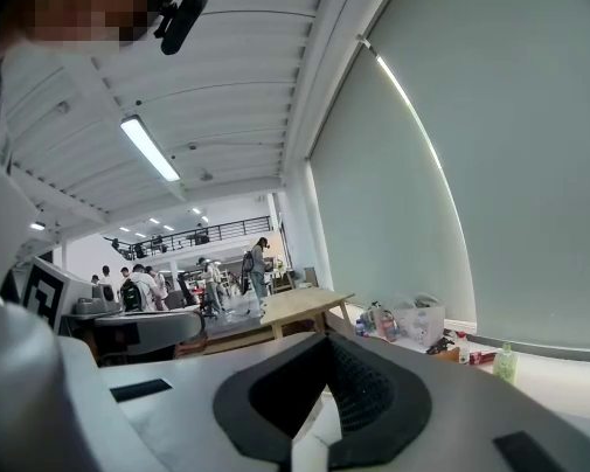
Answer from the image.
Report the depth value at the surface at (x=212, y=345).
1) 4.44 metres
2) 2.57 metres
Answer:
2)
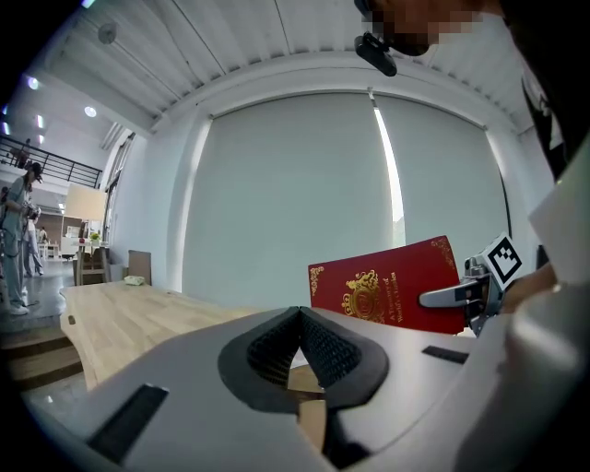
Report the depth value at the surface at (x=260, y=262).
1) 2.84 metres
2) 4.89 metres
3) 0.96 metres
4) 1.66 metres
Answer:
3)
